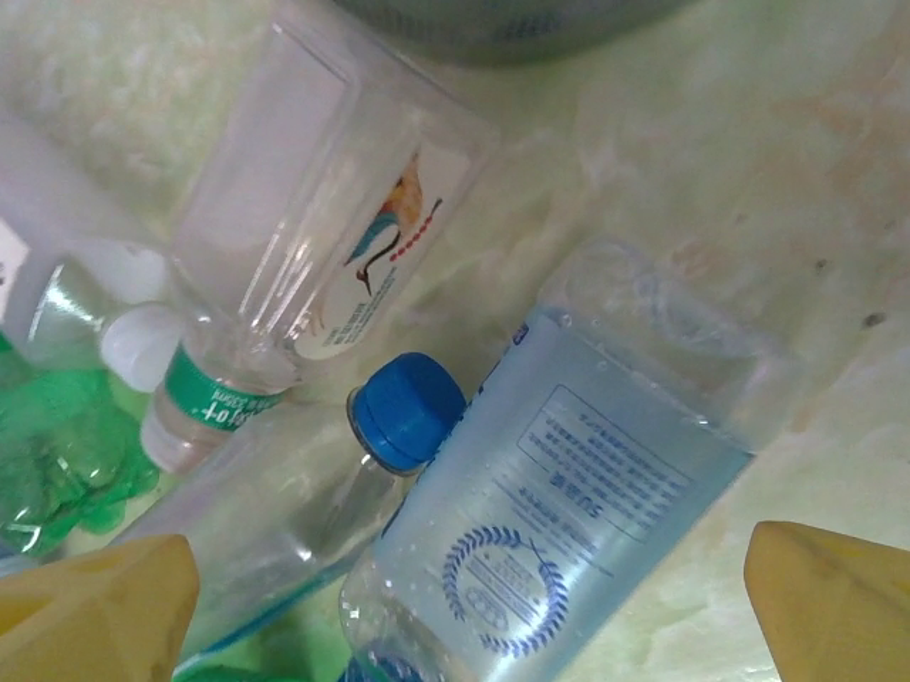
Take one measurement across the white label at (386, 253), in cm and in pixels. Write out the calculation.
Actual size ≈ 7.7 cm
Endpoints: (316, 359), (454, 152)
Size in the image = √((454 - 316)² + (359 - 152)²) = 249 px
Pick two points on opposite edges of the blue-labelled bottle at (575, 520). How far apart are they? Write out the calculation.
Actual size ≈ 5.2 cm
Endpoints: (451, 436), (650, 571)
Size in the image = √((650 - 451)² + (571 - 436)²) = 240 px
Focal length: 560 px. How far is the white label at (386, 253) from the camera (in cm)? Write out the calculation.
Distance = focal length · actual size / size in the image = 560 · 7.7 / 249 = 17.3 cm
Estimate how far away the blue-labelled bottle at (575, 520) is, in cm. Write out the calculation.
Distance = focal length · actual size / size in the image = 560 · 5.2 / 240 = 12.1 cm
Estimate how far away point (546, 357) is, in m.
0.121
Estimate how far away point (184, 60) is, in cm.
24.5
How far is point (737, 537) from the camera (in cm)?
14.9
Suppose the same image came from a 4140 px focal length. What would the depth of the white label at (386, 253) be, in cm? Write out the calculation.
Distance = focal length · actual size / size in the image = 4140 · 7.7 / 249 = 128.0 cm
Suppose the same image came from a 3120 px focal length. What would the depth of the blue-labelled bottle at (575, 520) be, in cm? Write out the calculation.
Distance = focal length · actual size / size in the image = 3120 · 5.2 / 240 = 67.6 cm
